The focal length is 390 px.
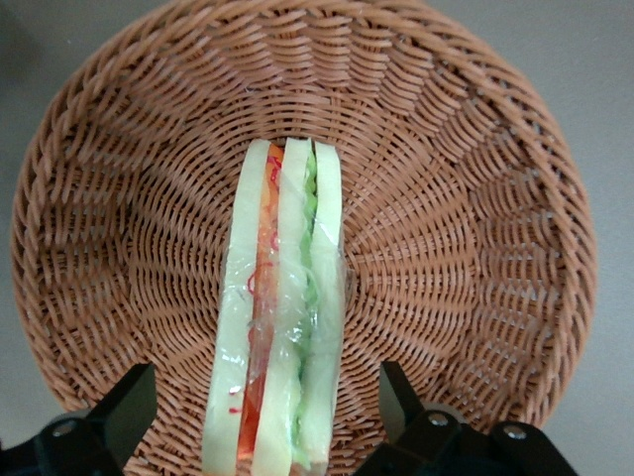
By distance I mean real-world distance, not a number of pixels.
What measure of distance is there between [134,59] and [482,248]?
0.204 m

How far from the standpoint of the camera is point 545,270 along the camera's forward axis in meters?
0.189

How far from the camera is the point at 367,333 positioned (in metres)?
0.241

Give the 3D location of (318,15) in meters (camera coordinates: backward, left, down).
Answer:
(-0.169, 0.001, -0.101)

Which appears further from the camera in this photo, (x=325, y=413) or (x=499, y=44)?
(x=499, y=44)

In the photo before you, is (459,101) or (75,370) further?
(75,370)

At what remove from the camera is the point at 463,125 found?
7.46 inches

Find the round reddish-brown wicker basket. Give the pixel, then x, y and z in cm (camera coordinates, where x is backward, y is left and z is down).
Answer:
[466,198], at (-21.7, -8.3, -2.5)

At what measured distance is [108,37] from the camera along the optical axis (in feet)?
0.732

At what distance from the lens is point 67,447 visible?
0.097 meters

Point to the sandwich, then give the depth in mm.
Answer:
[282,317], 149 mm

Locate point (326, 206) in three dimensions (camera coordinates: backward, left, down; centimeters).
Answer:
(-18.0, -0.3, -1.7)

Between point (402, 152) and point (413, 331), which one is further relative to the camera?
point (413, 331)

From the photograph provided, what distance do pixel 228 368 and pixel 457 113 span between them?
0.155m

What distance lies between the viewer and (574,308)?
181mm

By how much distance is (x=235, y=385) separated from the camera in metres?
0.137

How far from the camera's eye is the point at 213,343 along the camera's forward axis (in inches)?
9.78

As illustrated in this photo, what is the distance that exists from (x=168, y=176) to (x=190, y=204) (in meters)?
0.021

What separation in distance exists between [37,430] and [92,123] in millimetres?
239
